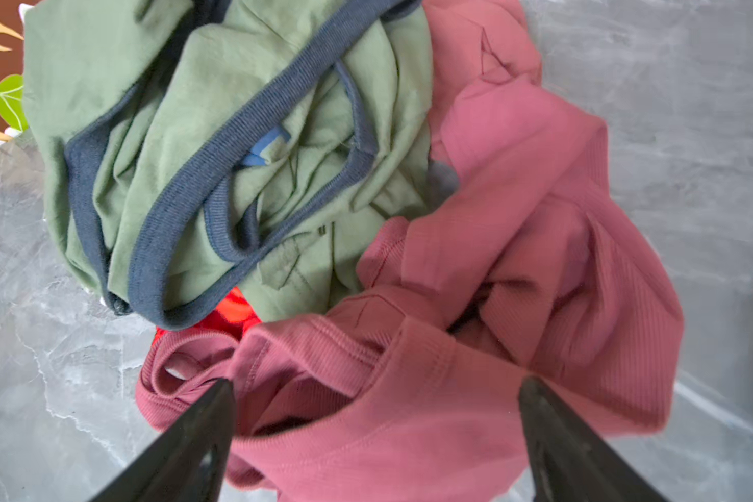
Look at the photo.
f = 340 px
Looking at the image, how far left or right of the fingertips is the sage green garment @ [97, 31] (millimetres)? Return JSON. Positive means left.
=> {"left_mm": 118}
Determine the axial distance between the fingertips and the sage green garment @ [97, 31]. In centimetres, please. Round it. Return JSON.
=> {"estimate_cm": 10}
